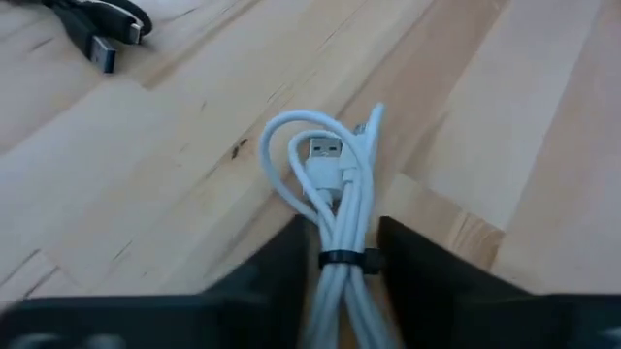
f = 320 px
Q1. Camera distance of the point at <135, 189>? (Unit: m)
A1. Roughly 0.097 meters.

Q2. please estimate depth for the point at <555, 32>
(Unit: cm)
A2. Roughly 12.9 centimeters.

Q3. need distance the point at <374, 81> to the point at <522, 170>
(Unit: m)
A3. Roughly 0.058 meters.

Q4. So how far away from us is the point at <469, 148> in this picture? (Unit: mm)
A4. Roughly 105 millimeters.

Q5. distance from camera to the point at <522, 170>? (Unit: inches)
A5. Roughly 4.0 inches.

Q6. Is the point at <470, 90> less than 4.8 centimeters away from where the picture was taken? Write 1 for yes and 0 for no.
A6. 0

